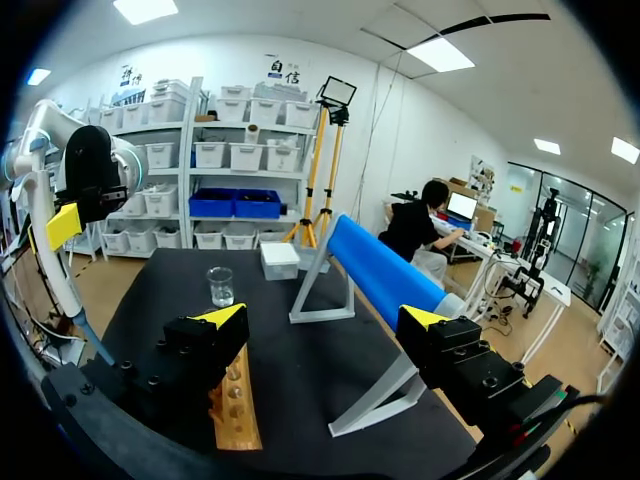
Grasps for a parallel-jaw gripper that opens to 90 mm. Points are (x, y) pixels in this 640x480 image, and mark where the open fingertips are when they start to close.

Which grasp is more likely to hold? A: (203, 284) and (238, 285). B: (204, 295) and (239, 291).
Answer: A

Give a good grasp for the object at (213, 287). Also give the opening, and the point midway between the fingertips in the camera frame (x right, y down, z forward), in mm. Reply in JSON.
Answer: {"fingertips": [[204, 286], [237, 283]], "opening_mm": 86, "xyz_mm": [-253, 124, 463]}

